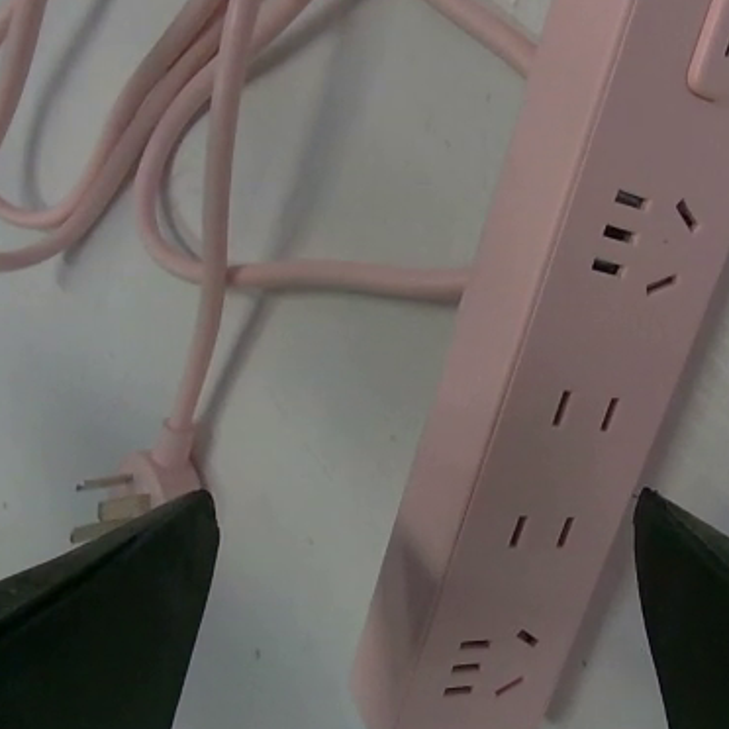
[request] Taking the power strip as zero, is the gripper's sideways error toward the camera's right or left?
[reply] Left
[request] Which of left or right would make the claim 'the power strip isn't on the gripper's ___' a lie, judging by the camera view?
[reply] Right
